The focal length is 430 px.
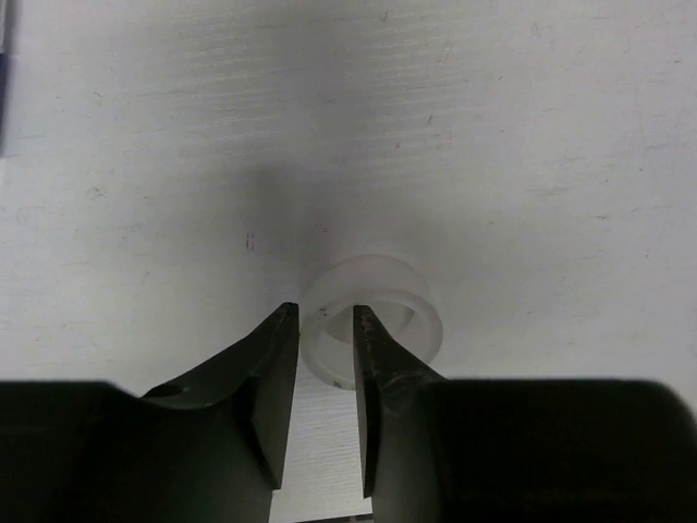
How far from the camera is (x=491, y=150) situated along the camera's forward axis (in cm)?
13.4

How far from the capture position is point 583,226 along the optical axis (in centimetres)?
15.3

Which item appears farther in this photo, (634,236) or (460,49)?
(634,236)

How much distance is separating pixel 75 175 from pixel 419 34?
10.8cm

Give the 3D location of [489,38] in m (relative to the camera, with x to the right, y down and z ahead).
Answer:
(0.041, -0.062, 0.115)

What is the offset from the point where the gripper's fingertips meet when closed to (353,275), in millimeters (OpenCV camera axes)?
(10, -13, 6)

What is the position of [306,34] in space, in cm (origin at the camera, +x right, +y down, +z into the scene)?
(-0.9, -6.1, 11.1)

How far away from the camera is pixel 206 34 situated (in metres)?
0.109

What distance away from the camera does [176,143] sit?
12.5 centimetres

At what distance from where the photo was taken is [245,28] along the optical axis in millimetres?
109

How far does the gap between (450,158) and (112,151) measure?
0.102 metres

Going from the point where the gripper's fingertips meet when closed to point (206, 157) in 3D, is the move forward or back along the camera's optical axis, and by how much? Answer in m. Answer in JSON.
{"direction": "back", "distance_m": 0.022}

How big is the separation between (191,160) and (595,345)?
0.183 meters

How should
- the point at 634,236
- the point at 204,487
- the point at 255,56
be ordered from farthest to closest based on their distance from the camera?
the point at 634,236 > the point at 255,56 > the point at 204,487

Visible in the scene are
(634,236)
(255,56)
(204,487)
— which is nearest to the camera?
(204,487)

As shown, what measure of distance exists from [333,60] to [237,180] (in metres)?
0.045

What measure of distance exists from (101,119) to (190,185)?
29 mm

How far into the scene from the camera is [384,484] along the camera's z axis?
64mm

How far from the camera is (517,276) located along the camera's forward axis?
6.45 inches

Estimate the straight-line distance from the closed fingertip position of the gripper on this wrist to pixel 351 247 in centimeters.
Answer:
2.5

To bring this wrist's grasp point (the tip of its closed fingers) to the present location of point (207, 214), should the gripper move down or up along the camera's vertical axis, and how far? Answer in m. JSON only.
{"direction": "up", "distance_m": 0.033}

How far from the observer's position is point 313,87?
0.119m

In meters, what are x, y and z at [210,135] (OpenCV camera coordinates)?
(-0.038, -0.038, 0.124)

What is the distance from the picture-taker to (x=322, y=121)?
125 mm

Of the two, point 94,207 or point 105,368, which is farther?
point 105,368

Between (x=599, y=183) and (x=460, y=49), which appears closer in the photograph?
(x=460, y=49)

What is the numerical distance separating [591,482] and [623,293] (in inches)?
6.87
